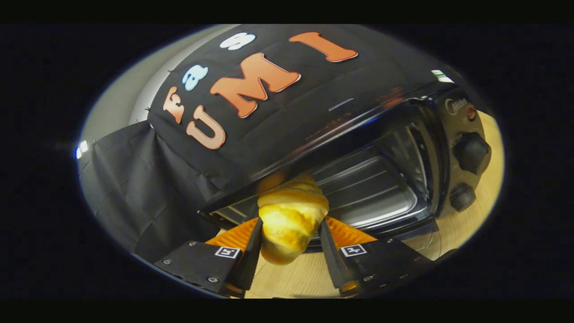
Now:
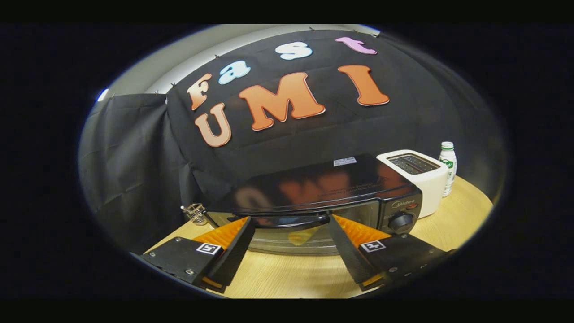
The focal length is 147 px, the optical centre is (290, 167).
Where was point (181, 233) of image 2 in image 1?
hidden
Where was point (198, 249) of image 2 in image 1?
on the gripper
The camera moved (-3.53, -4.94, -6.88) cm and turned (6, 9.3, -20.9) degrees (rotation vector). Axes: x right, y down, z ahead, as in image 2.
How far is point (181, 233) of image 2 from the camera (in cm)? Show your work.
Same point in image 1: hidden, so can't triangulate
Depth ≈ 43.3 cm
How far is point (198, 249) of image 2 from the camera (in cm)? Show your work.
Same point in image 1: it moves with the camera, so can't triangulate
Depth ≈ 6.6 cm
